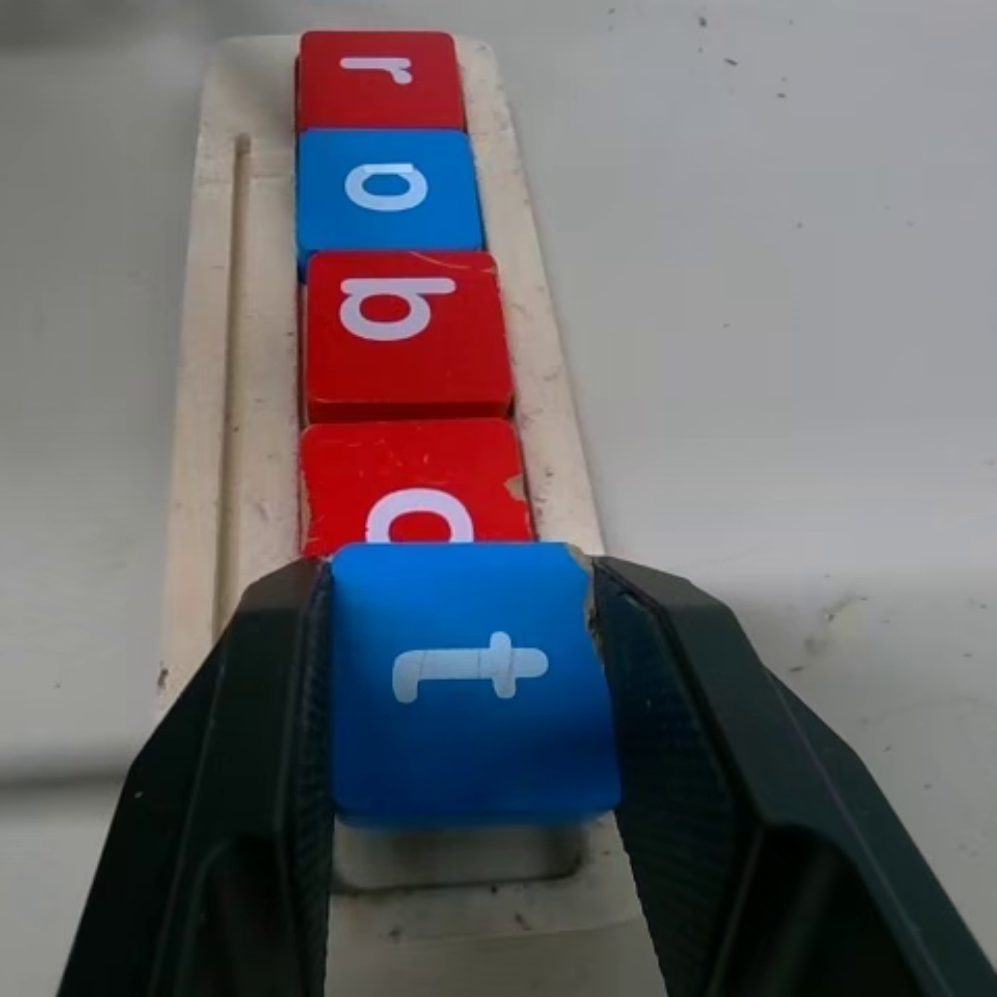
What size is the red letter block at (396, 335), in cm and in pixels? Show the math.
Actual size ≈ 3.0 cm
Edge pixels: (307, 338), (506, 333)
Size in the image = sqrt((506 - 307)^2 + (338 - 333)^2) = 199 px
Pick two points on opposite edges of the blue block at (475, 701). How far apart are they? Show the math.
Actual size ≈ 3.0 cm
Edge pixels: (473, 545), (477, 823)
Size in the image = sqrt((477 - 473)^2 + (823 - 545)^2) = 278 px
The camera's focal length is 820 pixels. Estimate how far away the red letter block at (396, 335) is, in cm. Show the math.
Depth = focal length * actual size / size in the image = 820 * 3.0 / 199 = 12.4 cm
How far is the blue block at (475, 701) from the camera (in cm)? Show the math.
Depth = focal length * actual size / size in the image = 820 * 3.0 / 278 = 8.8 cm
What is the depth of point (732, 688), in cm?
6.8
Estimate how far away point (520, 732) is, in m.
0.084
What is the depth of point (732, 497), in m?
0.125
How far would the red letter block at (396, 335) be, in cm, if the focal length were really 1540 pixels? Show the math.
Depth = focal length * actual size / size in the image = 1540 * 3.0 / 199 = 23.2 cm
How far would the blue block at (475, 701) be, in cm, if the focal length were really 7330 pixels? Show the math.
Depth = focal length * actual size / size in the image = 7330 * 3.0 / 278 = 79.1 cm
